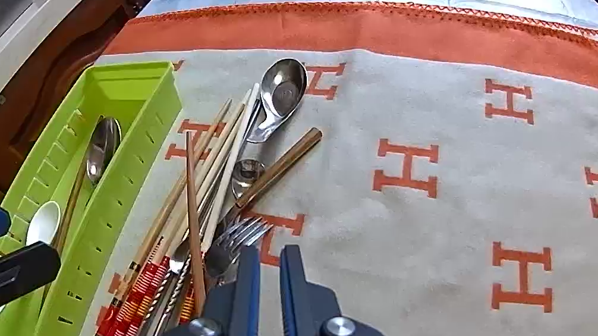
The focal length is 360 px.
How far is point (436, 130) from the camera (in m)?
0.26
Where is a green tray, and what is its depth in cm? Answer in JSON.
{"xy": [152, 101], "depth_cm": 29.1}
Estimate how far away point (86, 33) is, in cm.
49.5
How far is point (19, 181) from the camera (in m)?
0.28
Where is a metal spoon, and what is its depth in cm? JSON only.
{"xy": [284, 79], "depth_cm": 31.2}
